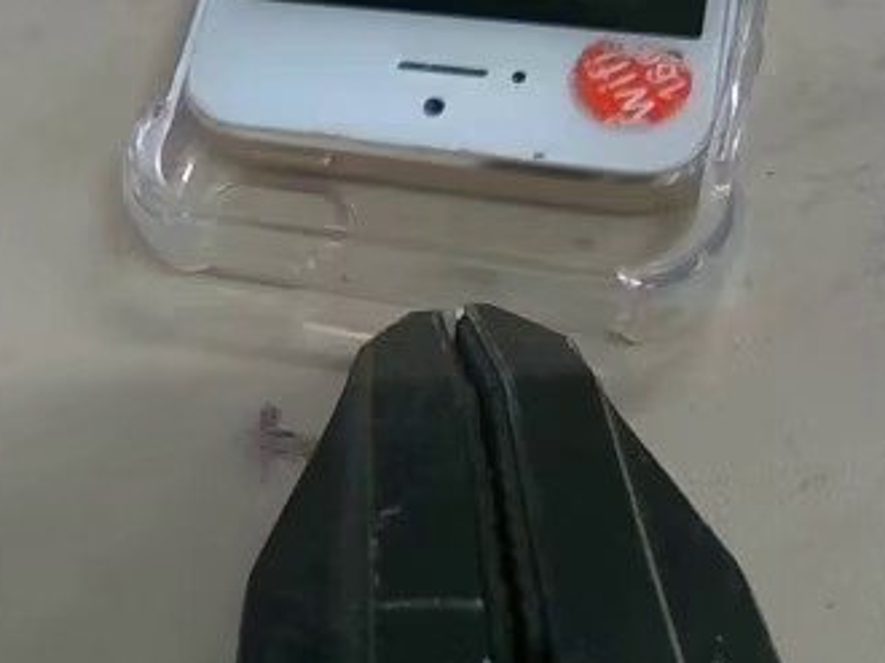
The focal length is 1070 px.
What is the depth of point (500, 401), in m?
0.079
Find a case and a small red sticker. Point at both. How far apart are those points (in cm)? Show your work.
Case: pixel (594, 256), depth ≈ 10.3 cm
Small red sticker: pixel (628, 87), depth ≈ 10.5 cm
Difference across the image ≈ 1.7 cm
Depth difference = 10.5 - 10.3 = 0.2 cm
Distance = sqrt(difference across the image^2 + depth difference^2) = sqrt(1.7^2 + 0.2^2) = 1.7 cm
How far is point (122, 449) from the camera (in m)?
0.102
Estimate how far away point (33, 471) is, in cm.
10.2
